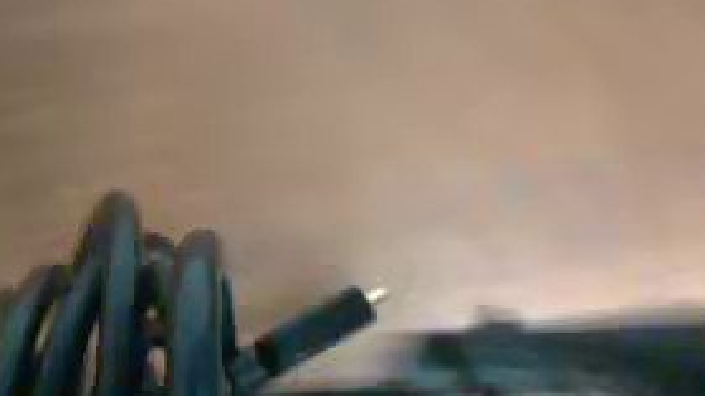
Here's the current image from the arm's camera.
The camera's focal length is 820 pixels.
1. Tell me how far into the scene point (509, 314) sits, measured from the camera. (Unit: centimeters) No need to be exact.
33
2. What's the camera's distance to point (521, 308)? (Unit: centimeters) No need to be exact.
34
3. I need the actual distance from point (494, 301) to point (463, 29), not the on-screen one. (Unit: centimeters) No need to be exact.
11
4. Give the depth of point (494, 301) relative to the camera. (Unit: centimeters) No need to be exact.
33
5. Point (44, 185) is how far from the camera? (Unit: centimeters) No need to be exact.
27
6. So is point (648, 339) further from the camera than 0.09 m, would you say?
yes
